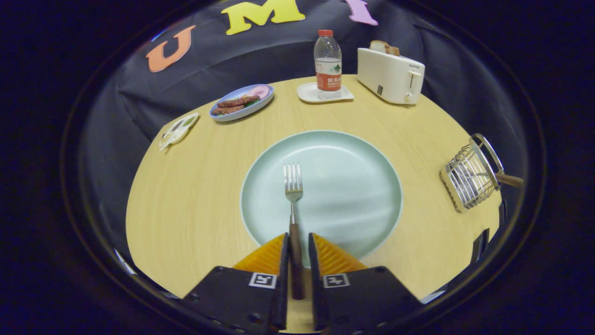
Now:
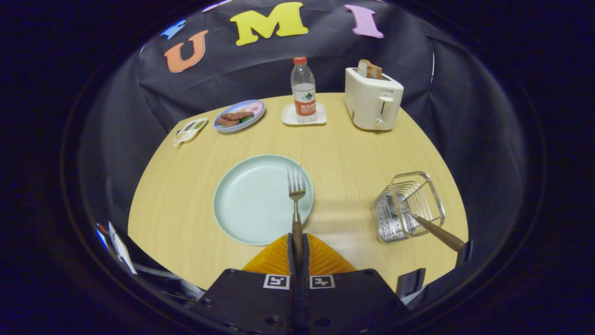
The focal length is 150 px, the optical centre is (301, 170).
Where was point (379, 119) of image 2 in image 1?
[409, 93]
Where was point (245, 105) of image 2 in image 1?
[245, 91]
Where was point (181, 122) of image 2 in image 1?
[166, 125]
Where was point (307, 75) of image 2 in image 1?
[333, 46]
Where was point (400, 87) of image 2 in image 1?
[421, 64]
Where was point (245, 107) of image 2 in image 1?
[246, 93]
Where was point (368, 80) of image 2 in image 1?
[394, 56]
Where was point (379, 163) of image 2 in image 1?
[424, 135]
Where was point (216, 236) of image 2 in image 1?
hidden
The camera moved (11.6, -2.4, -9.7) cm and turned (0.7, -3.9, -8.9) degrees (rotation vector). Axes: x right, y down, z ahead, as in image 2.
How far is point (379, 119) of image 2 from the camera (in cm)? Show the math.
Match in image 1: (409, 93)
Lens distortion: too large to triangulate
Depth by eye ≈ 33.2 cm
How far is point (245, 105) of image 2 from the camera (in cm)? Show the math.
Match in image 1: (245, 91)
Lens distortion: too large to triangulate
Depth by eye ≈ 54.2 cm
